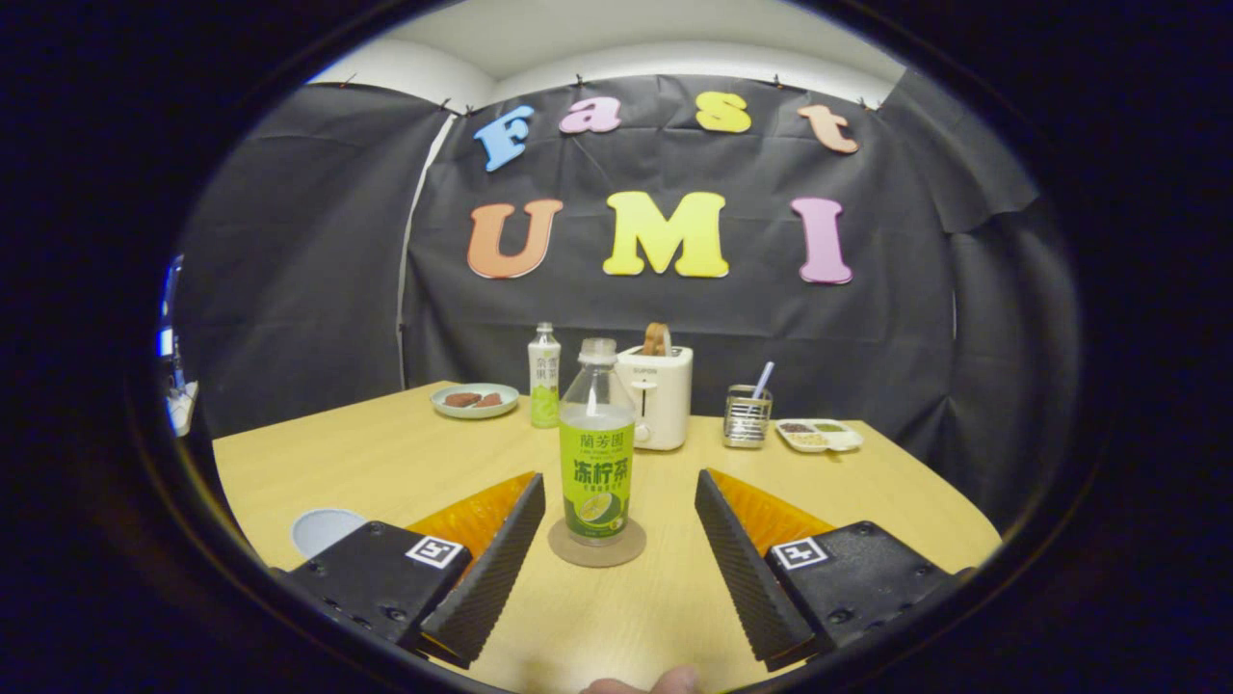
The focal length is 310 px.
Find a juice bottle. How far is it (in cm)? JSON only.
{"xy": [597, 443], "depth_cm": 21.1}
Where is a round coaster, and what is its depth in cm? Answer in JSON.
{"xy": [597, 545], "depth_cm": 21.8}
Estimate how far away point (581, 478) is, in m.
0.22
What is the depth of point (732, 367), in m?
0.73
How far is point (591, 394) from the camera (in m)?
0.23
